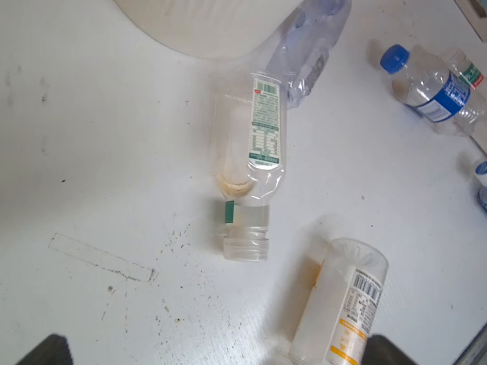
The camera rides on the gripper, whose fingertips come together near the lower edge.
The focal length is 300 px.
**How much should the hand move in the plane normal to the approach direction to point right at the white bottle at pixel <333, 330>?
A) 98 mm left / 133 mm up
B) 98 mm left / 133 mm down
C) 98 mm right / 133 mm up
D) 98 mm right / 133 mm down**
D)

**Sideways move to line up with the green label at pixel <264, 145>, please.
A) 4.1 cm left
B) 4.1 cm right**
B)

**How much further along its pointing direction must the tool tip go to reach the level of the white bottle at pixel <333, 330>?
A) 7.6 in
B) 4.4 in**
B)

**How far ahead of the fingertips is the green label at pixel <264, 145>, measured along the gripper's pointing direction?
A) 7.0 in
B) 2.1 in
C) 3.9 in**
A)

